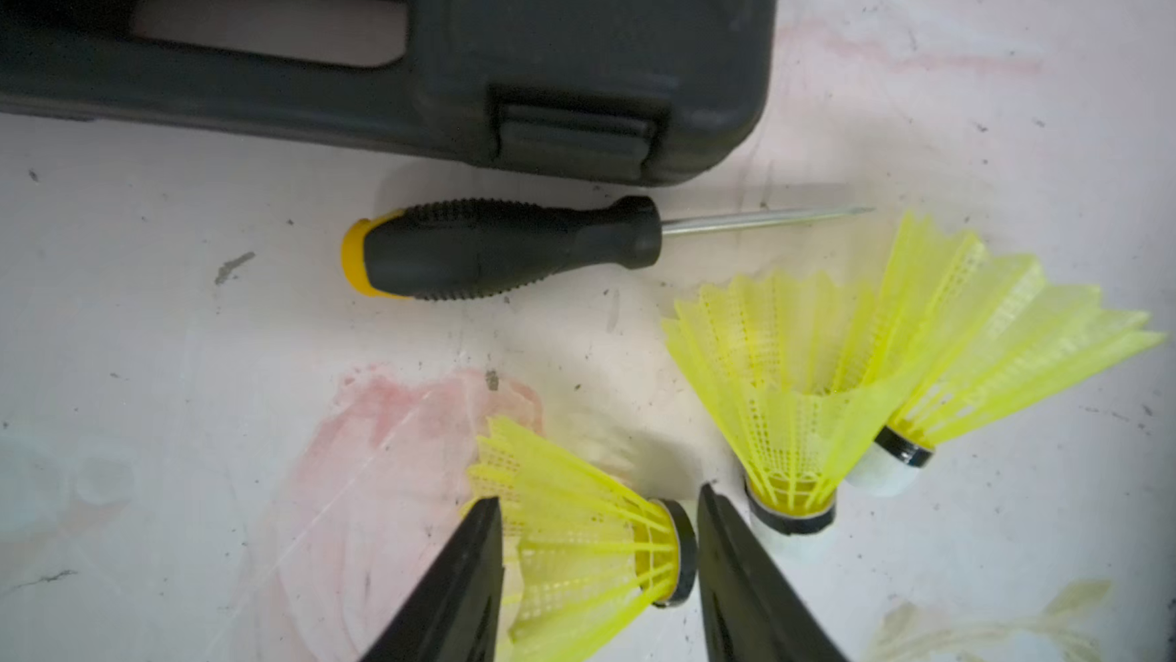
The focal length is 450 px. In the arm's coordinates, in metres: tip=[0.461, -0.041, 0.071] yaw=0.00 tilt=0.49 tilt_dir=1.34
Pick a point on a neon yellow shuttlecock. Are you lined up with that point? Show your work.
Neon yellow shuttlecock: at (607, 552)
Where the gripper would land: (581, 437)
Error right in the image ≈ 0.004 m
Error up in the image ≈ -0.018 m
Image right, in the arm's axes = (cos(yaw), sin(yaw)) = (cos(0.00), sin(0.00)) = (1.000, 0.000)
Image up, in the arm's axes = (-sin(yaw), cos(yaw)) = (0.000, 1.000)
Move = error right * image right + error up * image up = 0.004 * (1.000, 0.000) + (-0.018) * (0.000, 1.000) = (0.004, -0.018) m
Target = tip + move = (0.461, -0.041) + (0.004, -0.018) = (0.465, -0.059) m
Distance to move = sqrt(0.004^2 + (-0.018)^2) = 0.018 m
Lined up (within 0.02 m)? 0.018 < 0.02, so yes
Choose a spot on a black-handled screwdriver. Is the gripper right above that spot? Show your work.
Black-handled screwdriver: at (470, 246)
Where the gripper would land: (581, 437)
Error right in the image ≈ -0.031 m
Error up in the image ≈ 0.057 m
Image right, in the arm's axes = (cos(yaw), sin(yaw)) = (cos(0.00), sin(0.00)) = (1.000, 0.000)
Image up, in the arm's axes = (-sin(yaw), cos(yaw)) = (0.000, 1.000)
Move = error right * image right + error up * image up = -0.031 * (1.000, 0.000) + 0.057 * (0.000, 1.000) = (-0.031, 0.057) m
Target = tip + move = (0.461, -0.041) + (-0.031, 0.057) = (0.430, 0.016) m
Distance to move = sqrt((-0.031)^2 + 0.057^2) = 0.065 m
Lined up (within 0.02 m)? 0.065 >= 0.02, so no
